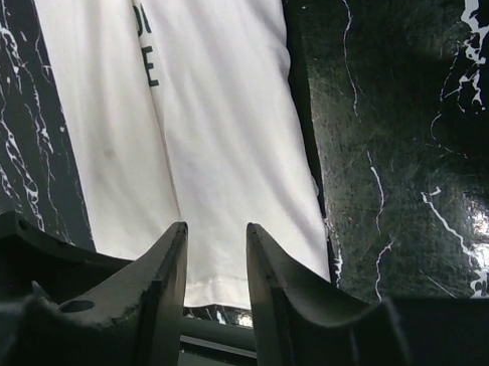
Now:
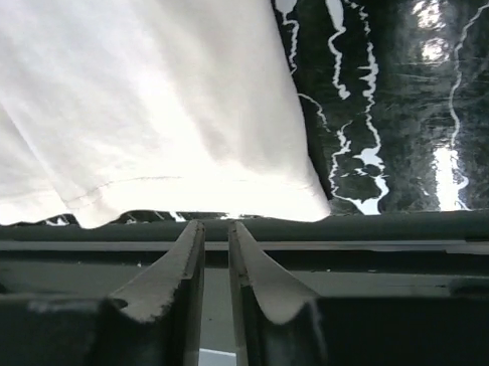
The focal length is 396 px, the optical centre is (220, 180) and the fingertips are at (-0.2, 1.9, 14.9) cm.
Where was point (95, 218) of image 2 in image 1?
[197, 301]
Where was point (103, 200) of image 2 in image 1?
[203, 288]
